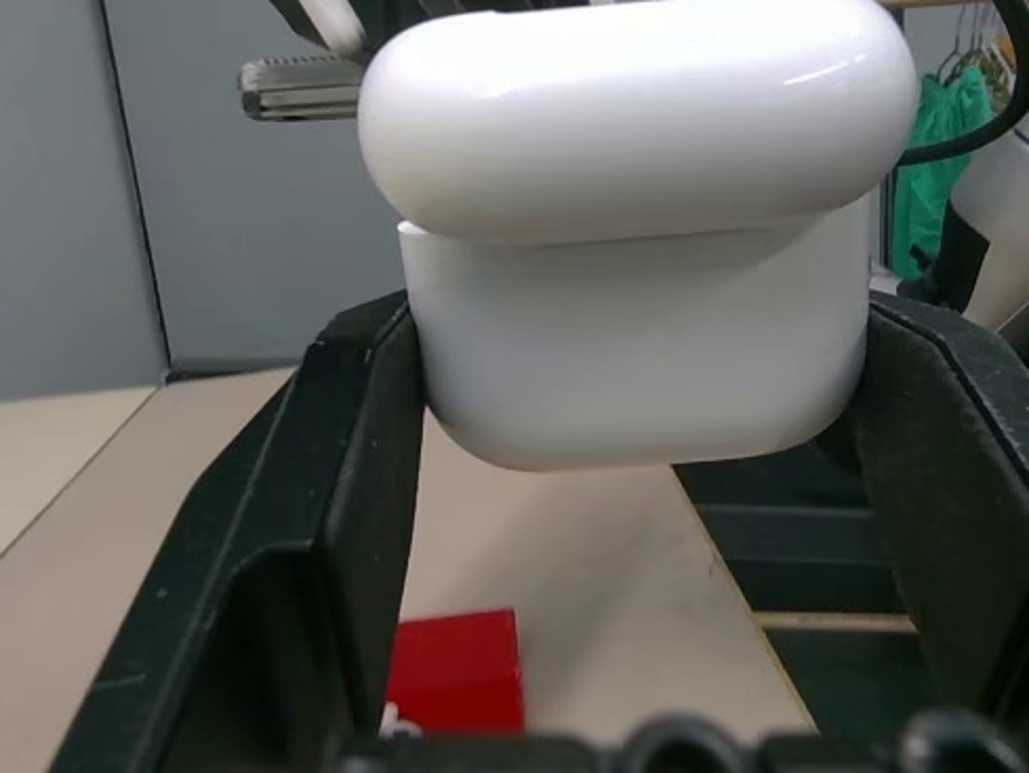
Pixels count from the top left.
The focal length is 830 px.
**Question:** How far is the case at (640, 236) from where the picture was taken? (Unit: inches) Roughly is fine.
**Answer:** It's 3 inches away.

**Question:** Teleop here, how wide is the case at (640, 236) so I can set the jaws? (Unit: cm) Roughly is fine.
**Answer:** Around 5 centimeters, I'd say.

